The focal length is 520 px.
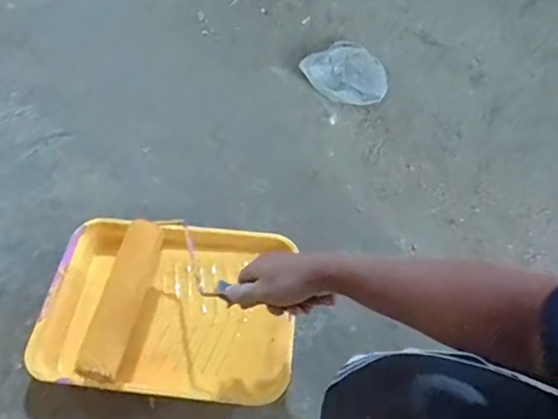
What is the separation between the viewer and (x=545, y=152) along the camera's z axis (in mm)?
1034

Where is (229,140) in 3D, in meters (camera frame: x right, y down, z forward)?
(-0.106, -0.147, 1.109)

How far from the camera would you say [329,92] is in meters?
1.271

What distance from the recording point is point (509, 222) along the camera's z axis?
1.052 meters

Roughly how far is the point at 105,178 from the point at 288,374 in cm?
58.0

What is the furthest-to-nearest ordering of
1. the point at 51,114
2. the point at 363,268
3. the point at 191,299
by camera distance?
1. the point at 51,114
2. the point at 191,299
3. the point at 363,268

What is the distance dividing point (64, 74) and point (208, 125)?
17.02 inches

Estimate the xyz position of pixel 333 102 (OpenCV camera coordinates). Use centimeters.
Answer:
(13.2, -25.7, 124.9)

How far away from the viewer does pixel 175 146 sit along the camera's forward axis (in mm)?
1118

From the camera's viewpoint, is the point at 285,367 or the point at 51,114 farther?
the point at 51,114

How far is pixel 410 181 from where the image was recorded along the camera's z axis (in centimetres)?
111.9

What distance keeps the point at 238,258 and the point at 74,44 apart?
0.833 meters

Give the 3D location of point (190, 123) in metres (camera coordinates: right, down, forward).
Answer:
(-0.197, -0.191, 1.160)

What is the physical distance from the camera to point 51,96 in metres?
1.212

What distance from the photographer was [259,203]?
1.037 m

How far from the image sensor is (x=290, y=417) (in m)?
0.770

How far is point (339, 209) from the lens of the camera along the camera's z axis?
1.031m

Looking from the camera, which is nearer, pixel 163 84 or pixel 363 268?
pixel 363 268

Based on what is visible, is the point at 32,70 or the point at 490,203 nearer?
the point at 490,203

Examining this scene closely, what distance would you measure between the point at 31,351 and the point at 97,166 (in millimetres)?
452

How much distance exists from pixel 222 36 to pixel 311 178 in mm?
564

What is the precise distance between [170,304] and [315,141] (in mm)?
505

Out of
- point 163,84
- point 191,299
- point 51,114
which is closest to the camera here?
point 191,299
